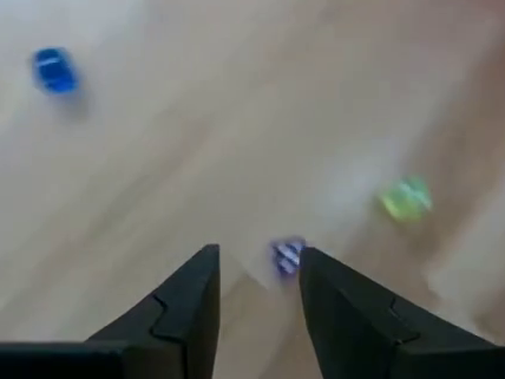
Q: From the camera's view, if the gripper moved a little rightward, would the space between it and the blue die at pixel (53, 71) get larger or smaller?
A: larger
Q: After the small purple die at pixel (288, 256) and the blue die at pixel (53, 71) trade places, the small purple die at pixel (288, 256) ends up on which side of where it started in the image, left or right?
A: left
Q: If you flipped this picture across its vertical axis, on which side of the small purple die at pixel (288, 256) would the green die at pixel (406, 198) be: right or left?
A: left
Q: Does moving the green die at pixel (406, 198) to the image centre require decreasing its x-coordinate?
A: yes
